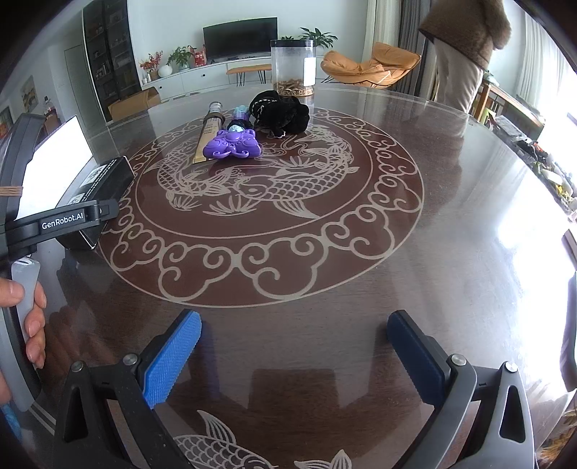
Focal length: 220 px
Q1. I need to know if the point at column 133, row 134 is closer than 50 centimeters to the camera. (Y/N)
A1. Y

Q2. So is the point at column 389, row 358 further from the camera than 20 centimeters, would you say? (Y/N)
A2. N

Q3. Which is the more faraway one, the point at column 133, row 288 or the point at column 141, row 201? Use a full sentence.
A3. Of the point at column 133, row 288 and the point at column 141, row 201, the one sitting further away is the point at column 141, row 201.

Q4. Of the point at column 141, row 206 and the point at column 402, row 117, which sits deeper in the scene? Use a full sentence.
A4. Of the two, the point at column 141, row 206 and the point at column 402, row 117, the farther is the point at column 402, row 117.

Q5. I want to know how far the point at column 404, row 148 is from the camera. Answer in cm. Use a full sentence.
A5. The depth at the point at column 404, row 148 is 23.6 centimeters.

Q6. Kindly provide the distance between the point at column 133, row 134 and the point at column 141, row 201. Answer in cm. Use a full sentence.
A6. The real-world distance between the point at column 133, row 134 and the point at column 141, row 201 is approximately 27.1 centimeters.

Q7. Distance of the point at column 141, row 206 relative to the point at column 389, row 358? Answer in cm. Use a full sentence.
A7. Taking depth into account, the point at column 389, row 358 and the point at column 141, row 206 are 23.4 centimeters apart.

